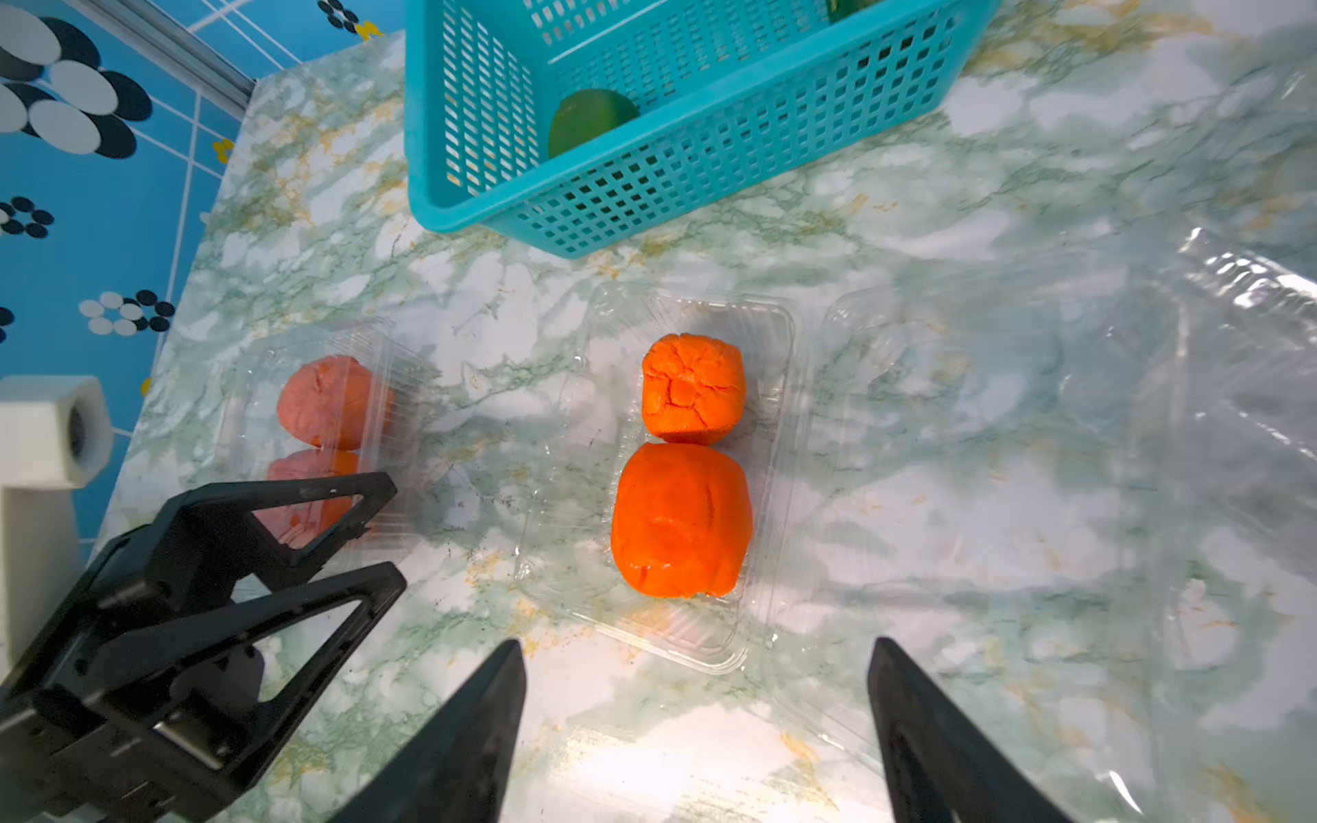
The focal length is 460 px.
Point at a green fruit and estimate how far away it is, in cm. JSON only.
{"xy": [592, 112], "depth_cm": 29.8}
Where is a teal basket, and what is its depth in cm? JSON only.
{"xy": [756, 87], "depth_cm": 21.5}
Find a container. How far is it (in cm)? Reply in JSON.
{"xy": [569, 575], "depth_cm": 29.1}
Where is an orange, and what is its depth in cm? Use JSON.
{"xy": [683, 521], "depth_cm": 21.4}
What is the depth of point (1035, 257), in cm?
26.0
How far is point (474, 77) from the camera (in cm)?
33.6
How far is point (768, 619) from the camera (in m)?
0.252
